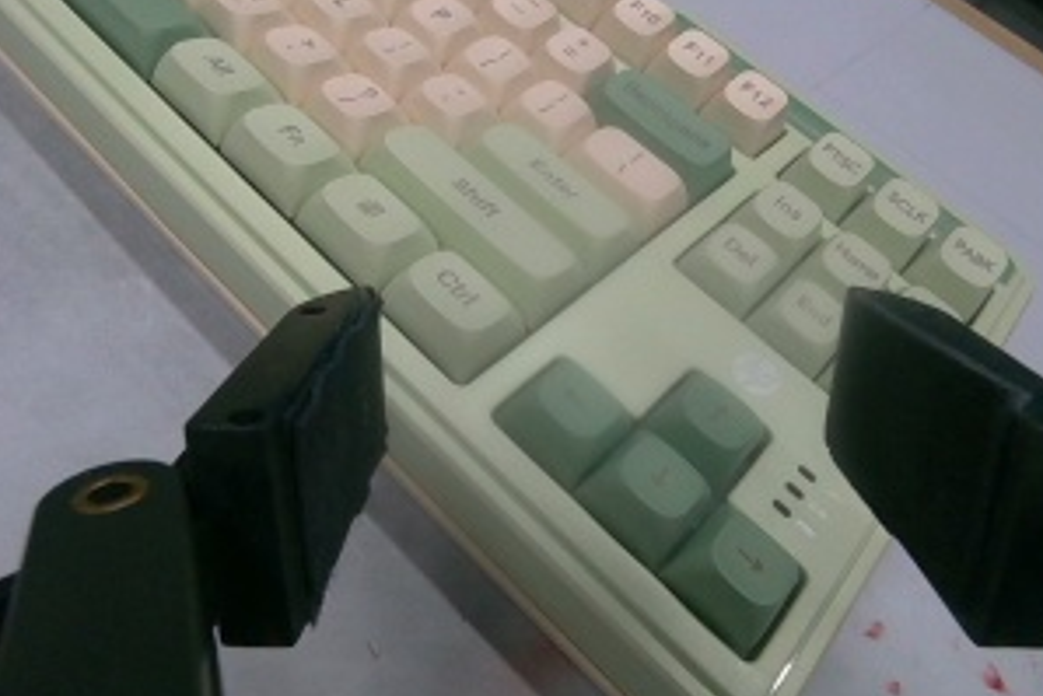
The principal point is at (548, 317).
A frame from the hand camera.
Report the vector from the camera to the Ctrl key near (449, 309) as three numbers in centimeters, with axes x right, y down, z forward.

(-1.7, -0.1, 13.5)

